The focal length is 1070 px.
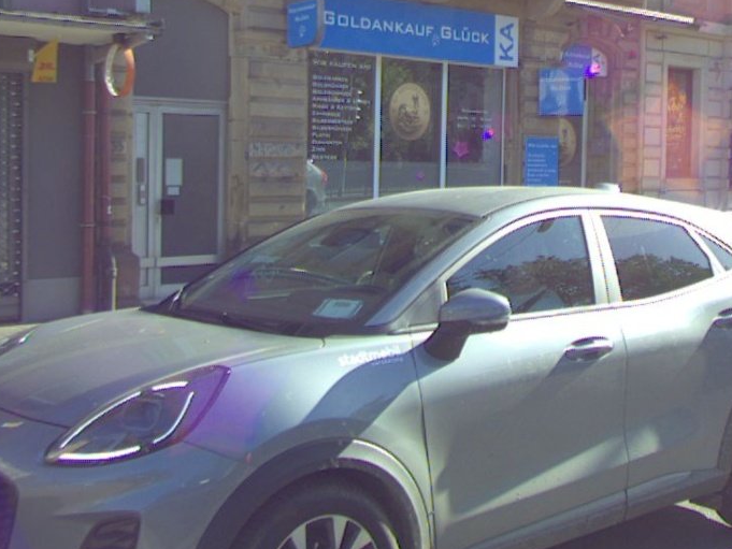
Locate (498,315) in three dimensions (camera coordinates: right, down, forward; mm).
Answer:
(568, 165, 4616)

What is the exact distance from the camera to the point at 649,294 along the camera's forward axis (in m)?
4.32

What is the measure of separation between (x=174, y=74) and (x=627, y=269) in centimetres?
874

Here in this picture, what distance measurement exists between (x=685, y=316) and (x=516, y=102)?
11485mm

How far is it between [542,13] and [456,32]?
1.79 m

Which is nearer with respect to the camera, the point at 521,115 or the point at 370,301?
the point at 370,301

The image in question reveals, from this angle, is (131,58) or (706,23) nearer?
(131,58)

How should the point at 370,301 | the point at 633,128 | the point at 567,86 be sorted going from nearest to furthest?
the point at 370,301 < the point at 567,86 < the point at 633,128

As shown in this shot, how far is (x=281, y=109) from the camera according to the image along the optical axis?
1281cm

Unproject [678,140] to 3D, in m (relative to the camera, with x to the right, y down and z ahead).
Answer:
(5.44, -2.26, 18.41)

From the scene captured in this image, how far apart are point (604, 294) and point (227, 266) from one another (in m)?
1.64

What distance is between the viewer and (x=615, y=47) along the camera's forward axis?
16980 mm

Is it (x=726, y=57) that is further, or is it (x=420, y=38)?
(x=726, y=57)

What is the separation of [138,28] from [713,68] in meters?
11.8

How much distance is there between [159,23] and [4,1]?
1.87 m

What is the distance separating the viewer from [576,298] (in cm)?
407

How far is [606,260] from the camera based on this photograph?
4353 mm

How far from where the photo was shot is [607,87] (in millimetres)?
17152

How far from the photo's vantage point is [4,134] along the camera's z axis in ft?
35.0

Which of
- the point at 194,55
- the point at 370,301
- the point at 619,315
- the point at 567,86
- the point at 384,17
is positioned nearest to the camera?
the point at 370,301

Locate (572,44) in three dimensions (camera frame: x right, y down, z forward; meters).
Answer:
(3.22, -3.46, 16.42)

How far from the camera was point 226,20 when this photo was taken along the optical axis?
1251 centimetres

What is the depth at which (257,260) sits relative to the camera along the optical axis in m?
4.78
